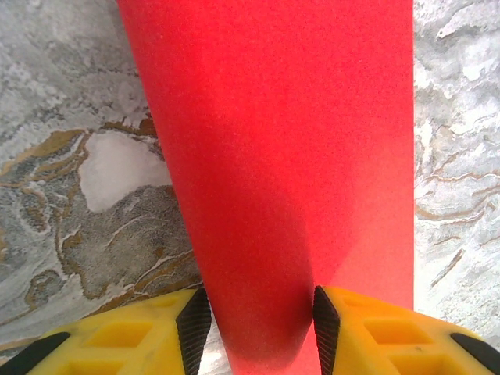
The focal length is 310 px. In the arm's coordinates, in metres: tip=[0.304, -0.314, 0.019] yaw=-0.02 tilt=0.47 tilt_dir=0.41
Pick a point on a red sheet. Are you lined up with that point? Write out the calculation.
Red sheet: pixel (281, 141)
Where the gripper would land: (258, 303)
Offset right in the picture ≈ 0.006 m
Offset up in the picture ≈ 0.048 m
Picture right, in the arm's axes = (cos(yaw), sin(yaw)) = (cos(-0.02), sin(-0.02)) = (1.000, -0.020)
Picture up, in the arm's axes = (-sin(yaw), cos(yaw)) = (0.020, 1.000)
Move = offset right × picture right + offset up × picture up = 0.006 × (1.000, -0.020) + 0.048 × (0.020, 1.000) = (0.007, 0.048) m
Target = tip + move = (0.304, -0.314) + (0.007, 0.048) = (0.311, -0.266) m
Distance to move = √(0.007² + 0.048²) = 0.049 m
Lined up (within 0.02 m)? 0.049 ≥ 0.02, so no
